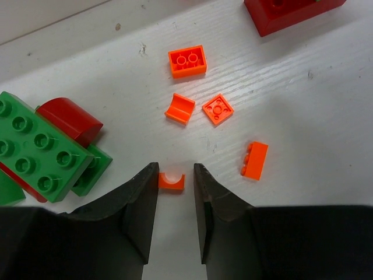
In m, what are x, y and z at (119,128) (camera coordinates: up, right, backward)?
(0.010, -0.048, -0.160)

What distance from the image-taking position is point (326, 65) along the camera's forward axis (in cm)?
15.9

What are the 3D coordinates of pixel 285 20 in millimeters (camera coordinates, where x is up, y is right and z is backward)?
(82, 65, -151)

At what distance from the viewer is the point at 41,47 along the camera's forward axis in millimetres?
169

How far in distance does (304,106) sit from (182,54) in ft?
0.301

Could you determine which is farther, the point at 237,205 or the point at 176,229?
the point at 176,229

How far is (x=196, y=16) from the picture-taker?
16.7 cm

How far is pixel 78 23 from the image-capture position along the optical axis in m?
0.170

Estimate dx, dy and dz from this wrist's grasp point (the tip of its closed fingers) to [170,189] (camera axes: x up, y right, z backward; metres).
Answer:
(-0.015, -0.006, -0.004)

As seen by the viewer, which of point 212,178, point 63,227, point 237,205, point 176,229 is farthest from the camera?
point 176,229

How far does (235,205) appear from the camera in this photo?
0.080m

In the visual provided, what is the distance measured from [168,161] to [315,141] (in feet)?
0.330

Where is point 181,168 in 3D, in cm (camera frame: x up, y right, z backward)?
(-1.7, -0.4, -15.5)

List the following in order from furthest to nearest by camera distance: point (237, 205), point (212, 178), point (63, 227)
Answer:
point (212, 178)
point (237, 205)
point (63, 227)

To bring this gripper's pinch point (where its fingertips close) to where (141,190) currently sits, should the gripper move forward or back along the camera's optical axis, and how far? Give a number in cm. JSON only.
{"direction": "back", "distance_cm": 5.4}

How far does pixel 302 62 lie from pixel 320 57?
0.042 ft

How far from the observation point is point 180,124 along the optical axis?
0.520 ft

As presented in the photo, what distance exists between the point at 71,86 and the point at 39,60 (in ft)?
0.107

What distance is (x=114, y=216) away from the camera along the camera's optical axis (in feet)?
0.212

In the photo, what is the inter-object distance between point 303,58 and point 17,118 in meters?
0.184

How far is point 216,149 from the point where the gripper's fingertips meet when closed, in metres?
0.029

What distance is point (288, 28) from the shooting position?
0.536 ft

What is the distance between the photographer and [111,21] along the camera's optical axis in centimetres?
17.0

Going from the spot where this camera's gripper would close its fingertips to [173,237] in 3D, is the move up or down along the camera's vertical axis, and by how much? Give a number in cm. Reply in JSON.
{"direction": "down", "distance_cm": 4.6}

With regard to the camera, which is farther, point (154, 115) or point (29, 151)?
point (154, 115)

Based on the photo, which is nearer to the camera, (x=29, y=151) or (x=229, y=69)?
(x=29, y=151)

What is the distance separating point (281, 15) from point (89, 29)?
13.6 centimetres
